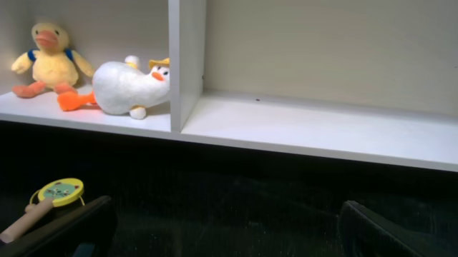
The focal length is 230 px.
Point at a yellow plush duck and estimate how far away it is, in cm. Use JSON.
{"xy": [53, 58], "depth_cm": 38.1}
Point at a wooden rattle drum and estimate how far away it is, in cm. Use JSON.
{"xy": [62, 191], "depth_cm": 29.7}
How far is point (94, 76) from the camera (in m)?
0.316
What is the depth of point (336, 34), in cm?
42.7
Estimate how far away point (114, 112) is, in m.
0.327
